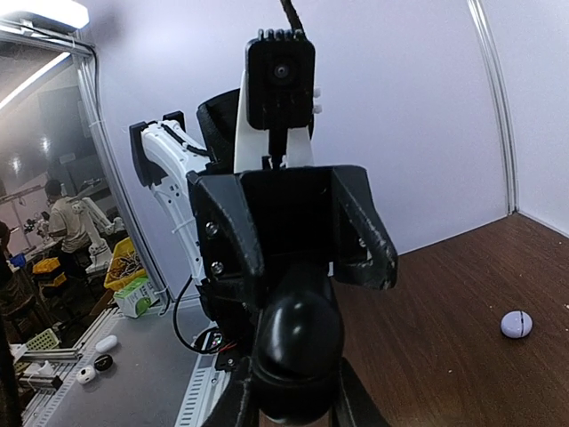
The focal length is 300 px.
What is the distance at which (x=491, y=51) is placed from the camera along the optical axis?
0.581m

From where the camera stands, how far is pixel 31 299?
195.8 cm

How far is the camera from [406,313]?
486mm

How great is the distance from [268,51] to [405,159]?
618 mm

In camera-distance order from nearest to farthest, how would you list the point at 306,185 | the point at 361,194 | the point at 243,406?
the point at 243,406 → the point at 361,194 → the point at 306,185

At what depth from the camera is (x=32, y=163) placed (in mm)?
2795

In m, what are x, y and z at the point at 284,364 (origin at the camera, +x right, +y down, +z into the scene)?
(-0.001, 0.037, 0.068)

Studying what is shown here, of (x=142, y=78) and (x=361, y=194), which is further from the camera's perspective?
(x=142, y=78)

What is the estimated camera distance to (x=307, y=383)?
6.6cm

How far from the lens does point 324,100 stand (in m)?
0.644

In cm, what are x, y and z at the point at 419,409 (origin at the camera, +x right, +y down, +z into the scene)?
(16.5, 25.0, 30.0)

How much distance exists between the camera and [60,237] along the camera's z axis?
2735 mm

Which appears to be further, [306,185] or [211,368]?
[211,368]

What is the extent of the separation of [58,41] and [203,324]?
28.56 inches

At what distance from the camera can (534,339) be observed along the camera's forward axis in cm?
31.0

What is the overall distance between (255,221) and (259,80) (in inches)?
3.04

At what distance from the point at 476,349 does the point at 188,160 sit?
1.585ft
